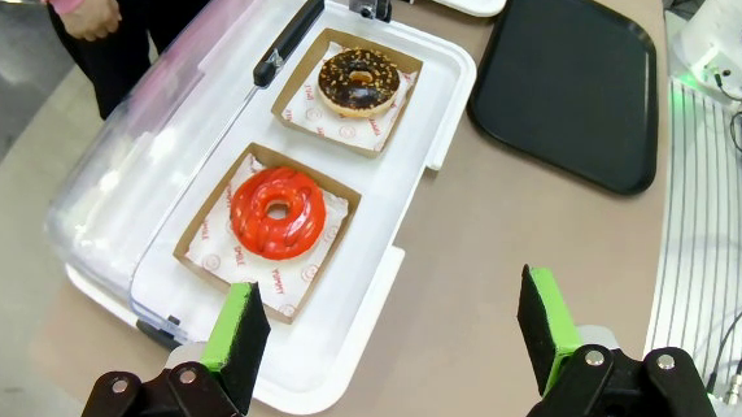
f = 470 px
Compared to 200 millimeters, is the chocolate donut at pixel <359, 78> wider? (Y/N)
N
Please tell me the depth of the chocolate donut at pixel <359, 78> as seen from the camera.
I'd estimate 534 millimeters.
